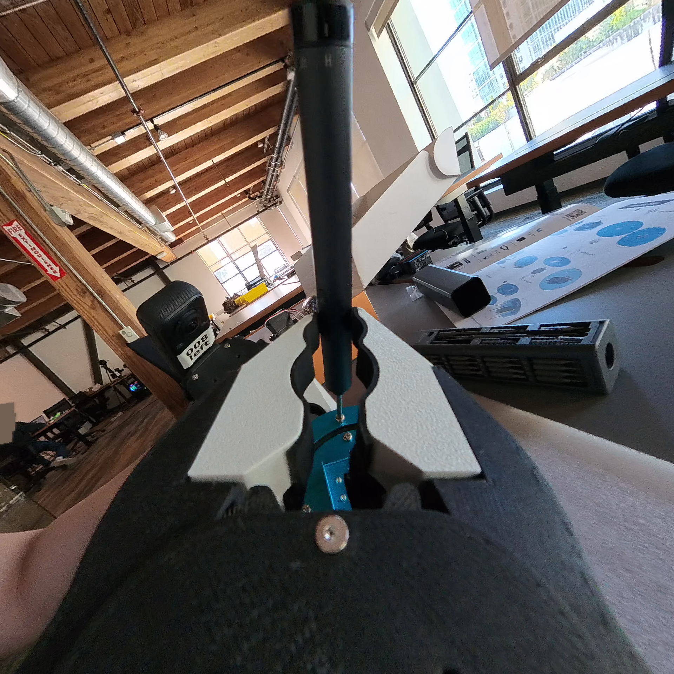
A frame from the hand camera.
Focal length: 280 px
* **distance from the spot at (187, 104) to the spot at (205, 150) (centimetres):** 142
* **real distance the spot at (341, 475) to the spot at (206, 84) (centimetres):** 482
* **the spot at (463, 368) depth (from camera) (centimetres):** 26
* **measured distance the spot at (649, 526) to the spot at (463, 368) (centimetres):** 15
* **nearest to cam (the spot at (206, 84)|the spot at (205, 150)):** spot at (206, 84)
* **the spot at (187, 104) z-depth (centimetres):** 342
